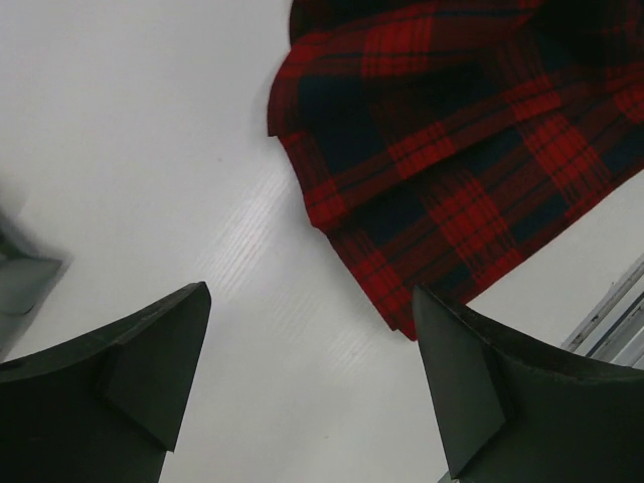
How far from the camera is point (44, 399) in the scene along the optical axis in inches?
2.52

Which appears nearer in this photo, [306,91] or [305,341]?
[306,91]

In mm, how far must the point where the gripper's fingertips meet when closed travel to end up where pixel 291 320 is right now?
183

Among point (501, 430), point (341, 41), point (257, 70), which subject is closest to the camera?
point (501, 430)

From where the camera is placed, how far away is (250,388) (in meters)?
0.335

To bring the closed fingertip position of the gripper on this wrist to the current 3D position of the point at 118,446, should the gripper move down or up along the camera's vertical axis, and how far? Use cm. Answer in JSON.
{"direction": "down", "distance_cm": 2.8}

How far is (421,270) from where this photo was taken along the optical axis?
0.276 m

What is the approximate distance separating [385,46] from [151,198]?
0.675 ft

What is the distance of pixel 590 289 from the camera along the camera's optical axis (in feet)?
1.053

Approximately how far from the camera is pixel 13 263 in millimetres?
292

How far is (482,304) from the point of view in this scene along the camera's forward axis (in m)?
0.323

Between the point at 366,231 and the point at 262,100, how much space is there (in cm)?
12.7

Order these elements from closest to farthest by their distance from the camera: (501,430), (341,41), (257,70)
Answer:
(501,430), (341,41), (257,70)

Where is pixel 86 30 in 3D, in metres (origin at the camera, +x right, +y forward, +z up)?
(-0.177, 0.288, 0.160)

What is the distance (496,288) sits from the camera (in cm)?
32.1

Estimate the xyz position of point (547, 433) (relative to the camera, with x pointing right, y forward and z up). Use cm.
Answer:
(3.5, 6.2, -3.0)

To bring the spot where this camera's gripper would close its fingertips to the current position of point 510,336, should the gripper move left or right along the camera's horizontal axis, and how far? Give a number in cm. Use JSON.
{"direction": "right", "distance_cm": 4.9}

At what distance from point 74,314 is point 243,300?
5.56 inches

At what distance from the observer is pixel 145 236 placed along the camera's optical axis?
1.029ft

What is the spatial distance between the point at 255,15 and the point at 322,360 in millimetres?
273

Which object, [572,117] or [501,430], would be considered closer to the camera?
[501,430]

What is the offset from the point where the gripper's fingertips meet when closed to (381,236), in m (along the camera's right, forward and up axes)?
(0.046, 0.129, 0.023)

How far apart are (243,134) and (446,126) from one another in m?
0.149

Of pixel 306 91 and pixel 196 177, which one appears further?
pixel 196 177

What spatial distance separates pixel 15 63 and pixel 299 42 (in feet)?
0.702

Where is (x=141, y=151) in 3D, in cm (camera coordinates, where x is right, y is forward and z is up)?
(-14.2, 30.2, 7.4)

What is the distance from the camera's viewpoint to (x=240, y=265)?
1.042 feet
